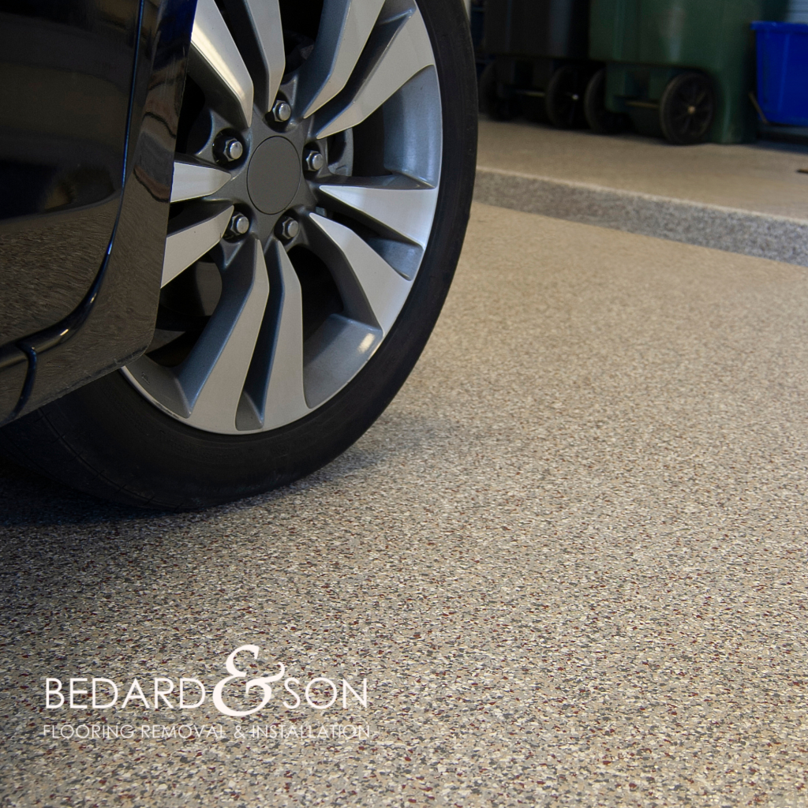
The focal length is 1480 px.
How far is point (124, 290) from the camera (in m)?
1.097
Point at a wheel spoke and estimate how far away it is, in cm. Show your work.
Pixel: (227, 343)
Endpoints: (201, 428), (258, 240)
Size in pixels = sqrt((258 - 201)**2 + (428 - 240)**2) = 196 px
Real size ~ 17.2 cm
Distance from the camera = focal length * real size / size in pixels = 1480 * 17.2 / 196 = 129.9 cm
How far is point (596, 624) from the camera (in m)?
1.220
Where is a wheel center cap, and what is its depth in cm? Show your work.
Pixel: (274, 174)
Endpoints: (267, 212), (279, 136)
Size in pixels = sqrt((279 - 267)**2 + (212 - 136)**2) = 77 px
Real size ~ 6.8 cm
Distance from the camera = focal length * real size / size in pixels = 1480 * 6.8 / 77 = 130.7 cm
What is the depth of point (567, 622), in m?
1.221
